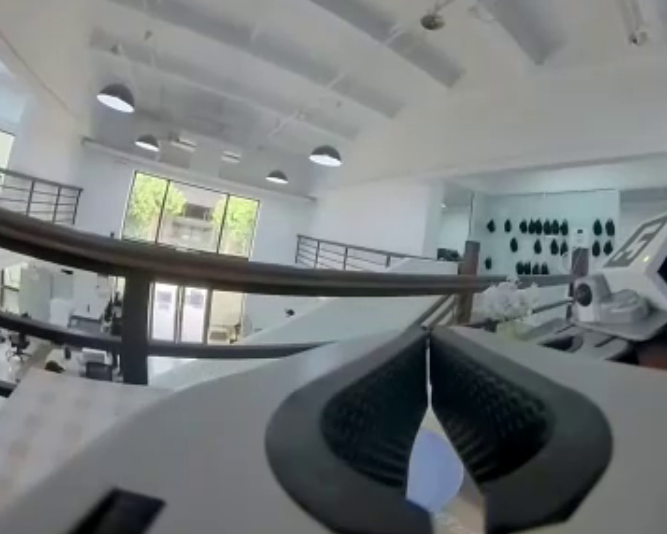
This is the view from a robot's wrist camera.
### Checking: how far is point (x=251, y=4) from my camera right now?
272.1 centimetres

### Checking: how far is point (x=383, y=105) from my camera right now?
449.4 centimetres

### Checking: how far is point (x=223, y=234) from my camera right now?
804.0 centimetres

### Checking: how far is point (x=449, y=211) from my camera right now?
617.0 centimetres

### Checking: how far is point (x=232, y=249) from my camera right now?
826.4 centimetres

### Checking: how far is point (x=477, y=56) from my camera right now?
265.5 centimetres

